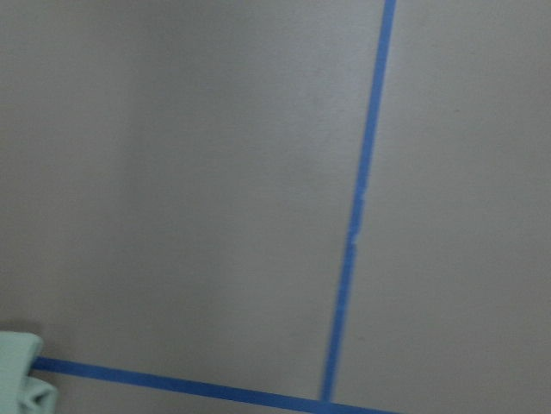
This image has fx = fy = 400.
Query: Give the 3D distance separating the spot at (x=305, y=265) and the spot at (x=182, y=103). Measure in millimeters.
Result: 173 millimetres
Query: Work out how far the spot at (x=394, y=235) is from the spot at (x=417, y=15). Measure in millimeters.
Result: 206 millimetres
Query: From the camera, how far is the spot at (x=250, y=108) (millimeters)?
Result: 347 millimetres
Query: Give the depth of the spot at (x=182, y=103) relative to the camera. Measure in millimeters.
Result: 344 millimetres
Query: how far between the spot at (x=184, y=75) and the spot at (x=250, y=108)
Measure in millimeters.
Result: 65 millimetres
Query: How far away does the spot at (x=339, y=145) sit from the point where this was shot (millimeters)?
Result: 347 millimetres
